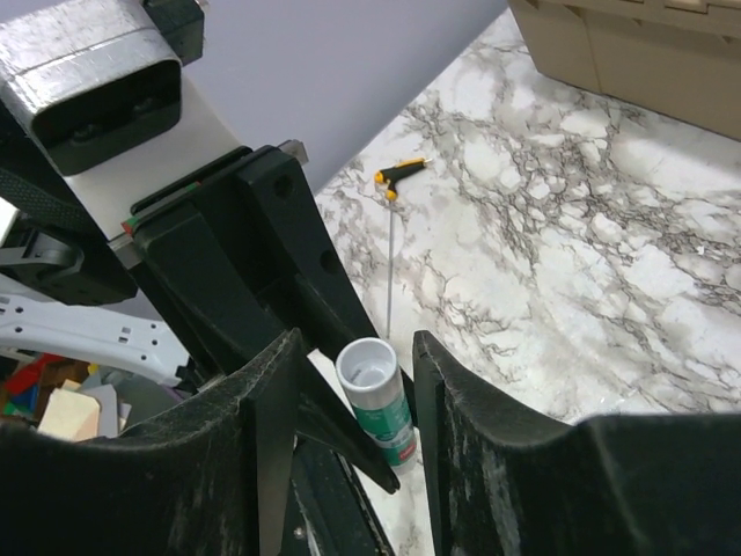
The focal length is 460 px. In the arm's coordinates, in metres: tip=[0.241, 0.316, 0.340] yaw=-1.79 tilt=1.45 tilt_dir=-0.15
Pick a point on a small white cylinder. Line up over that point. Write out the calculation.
Small white cylinder: pixel (368, 371)
Spot straight below the gripper: (356, 340)
Error right in the picture ≈ 0.004 m
Error up in the picture ≈ -0.010 m
Picture right, in the arm's axes = (cos(yaw), sin(yaw)) = (cos(-1.79), sin(-1.79)) = (-0.217, -0.976)
Picture up, in the arm's axes = (-sin(yaw), cos(yaw)) = (0.976, -0.217)
Move = error right * picture right + error up * picture up = 0.004 * (-0.217, -0.976) + (-0.010) * (0.976, -0.217) = (-0.011, -0.002) m
Goal = tip + move = (0.241, 0.316) + (-0.011, -0.002) = (0.230, 0.314) m
Length of the move = sqrt((-0.011)^2 + (-0.002)^2) = 0.011 m
Lined up to begin with (within 0.02 m)? 0.011 < 0.02, so yes
